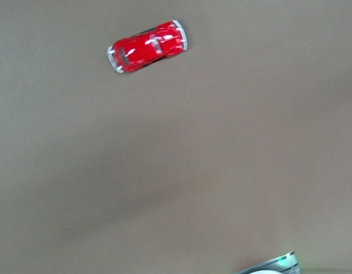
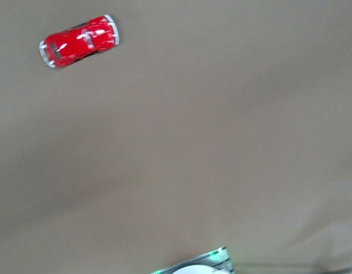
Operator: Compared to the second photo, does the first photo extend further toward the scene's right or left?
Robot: Left.
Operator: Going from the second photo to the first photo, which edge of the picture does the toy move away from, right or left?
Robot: Left.
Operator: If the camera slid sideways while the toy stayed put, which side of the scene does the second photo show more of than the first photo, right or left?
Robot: Right.
